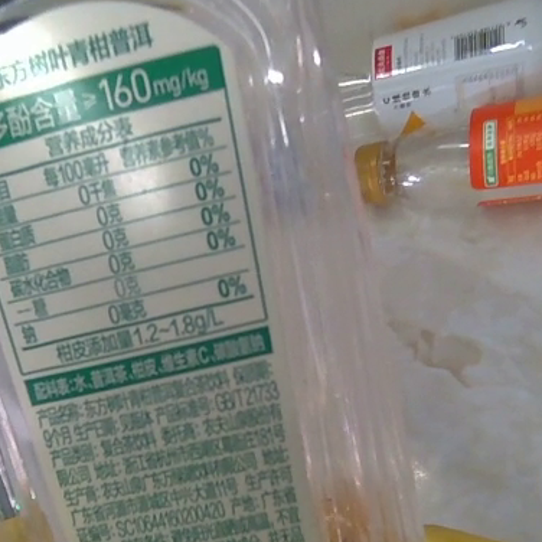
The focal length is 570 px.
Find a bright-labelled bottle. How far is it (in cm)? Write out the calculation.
Position in the image: (454, 65)
Endpoints: (436, 20), (466, 121)
Apparent span = √((466 − 436)² + (121 − 20)²) = 105 px
Physical span ≈ 6.4 cm
Depth = focal length × physical span ÷ apparent span = 570 × 6.4 ÷ 105 = 34.7 cm
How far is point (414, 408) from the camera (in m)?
0.351
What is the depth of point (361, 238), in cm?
39.0
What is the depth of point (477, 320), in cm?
34.9
